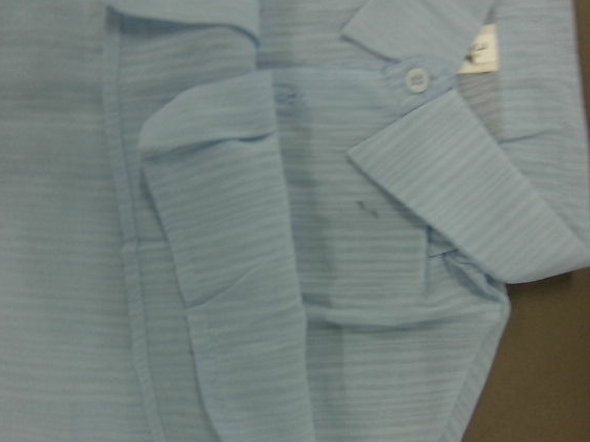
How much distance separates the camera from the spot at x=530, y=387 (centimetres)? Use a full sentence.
Looking through the camera, the spot at x=530, y=387 is about 23.2 cm away.

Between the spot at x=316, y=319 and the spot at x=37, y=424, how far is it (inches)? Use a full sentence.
A string stretched from the spot at x=37, y=424 to the spot at x=316, y=319 would measure 5.8 in.

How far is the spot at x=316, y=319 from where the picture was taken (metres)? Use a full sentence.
Measured from the camera, the spot at x=316, y=319 is 0.237 m away.

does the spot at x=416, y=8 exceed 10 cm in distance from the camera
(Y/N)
Y

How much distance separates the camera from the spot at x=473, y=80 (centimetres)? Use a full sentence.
The spot at x=473, y=80 is at a depth of 24.3 cm.

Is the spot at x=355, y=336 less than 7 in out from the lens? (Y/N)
N

